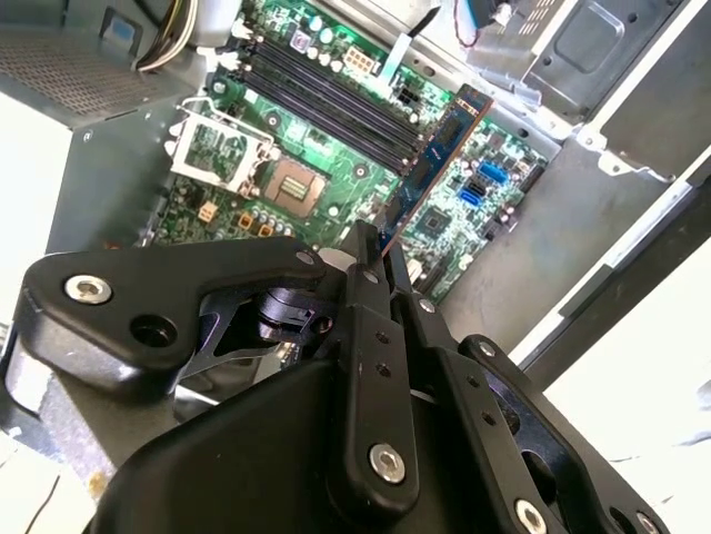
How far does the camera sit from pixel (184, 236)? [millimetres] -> The distance between the lens and pixel (184, 236) is 373 millimetres.
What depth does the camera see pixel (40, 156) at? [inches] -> The distance between the lens and pixel (40, 156) is 7.8 inches.
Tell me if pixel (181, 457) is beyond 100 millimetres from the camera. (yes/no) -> no
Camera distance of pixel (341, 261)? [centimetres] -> Pixel (341, 261) has a depth from the camera of 13.2 centimetres.
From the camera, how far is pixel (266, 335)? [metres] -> In camera coordinates, pixel (266, 335) has a depth of 0.107 metres.
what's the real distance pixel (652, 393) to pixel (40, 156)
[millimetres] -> From pixel (652, 393) to pixel (40, 156) it is 765 millimetres.
